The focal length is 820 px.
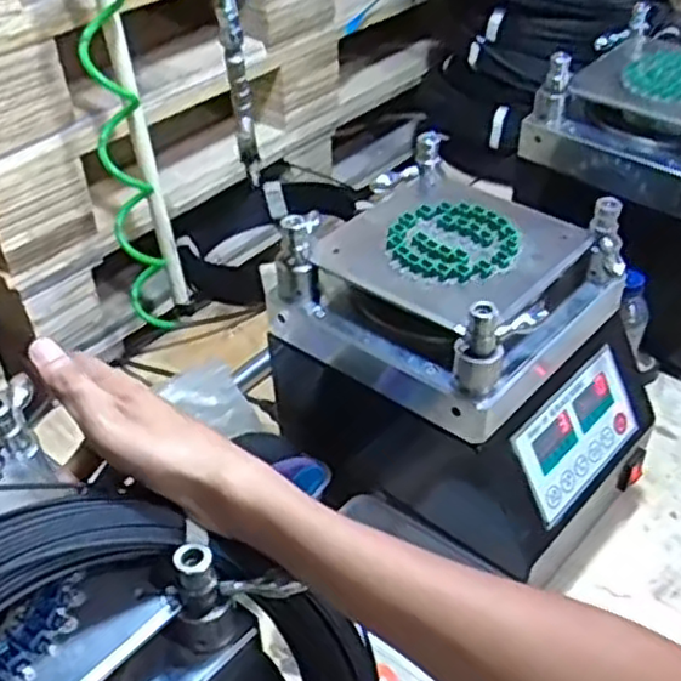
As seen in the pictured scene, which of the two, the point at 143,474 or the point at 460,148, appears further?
the point at 460,148

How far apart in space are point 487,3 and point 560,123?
0.444m

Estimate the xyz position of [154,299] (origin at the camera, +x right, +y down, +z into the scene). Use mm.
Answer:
(-254, -52, 1143)

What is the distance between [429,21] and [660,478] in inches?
37.07

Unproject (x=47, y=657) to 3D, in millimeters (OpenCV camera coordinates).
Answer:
(-145, 157, 390)

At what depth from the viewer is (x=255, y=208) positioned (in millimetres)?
1260

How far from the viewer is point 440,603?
374 mm

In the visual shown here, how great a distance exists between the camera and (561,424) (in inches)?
26.21

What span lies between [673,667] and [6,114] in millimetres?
834

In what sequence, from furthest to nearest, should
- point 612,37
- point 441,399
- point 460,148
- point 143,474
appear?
1. point 460,148
2. point 612,37
3. point 441,399
4. point 143,474

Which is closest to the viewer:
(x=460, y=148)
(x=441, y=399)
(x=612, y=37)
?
(x=441, y=399)

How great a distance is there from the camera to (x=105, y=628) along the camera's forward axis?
405mm

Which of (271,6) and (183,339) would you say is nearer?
(183,339)

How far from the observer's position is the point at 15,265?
0.953 meters

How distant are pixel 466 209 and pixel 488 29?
62.4cm

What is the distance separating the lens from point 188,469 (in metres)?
0.403

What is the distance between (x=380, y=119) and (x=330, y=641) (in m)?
1.324

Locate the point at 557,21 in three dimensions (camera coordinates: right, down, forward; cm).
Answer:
(30.4, -43.8, 120.3)

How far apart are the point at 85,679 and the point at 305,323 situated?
0.357 m

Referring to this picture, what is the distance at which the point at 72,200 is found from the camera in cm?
99.1

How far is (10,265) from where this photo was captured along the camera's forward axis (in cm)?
95.1

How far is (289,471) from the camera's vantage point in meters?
0.700
